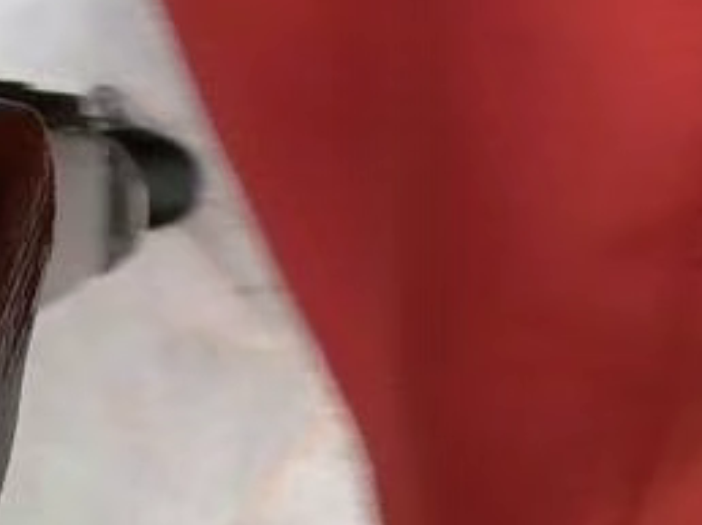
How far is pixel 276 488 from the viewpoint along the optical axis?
71.1cm

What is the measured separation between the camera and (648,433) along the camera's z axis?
0.10 meters

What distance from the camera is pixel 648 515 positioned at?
0.10 meters

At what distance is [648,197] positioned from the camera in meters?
0.09

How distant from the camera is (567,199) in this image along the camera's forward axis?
8.8cm
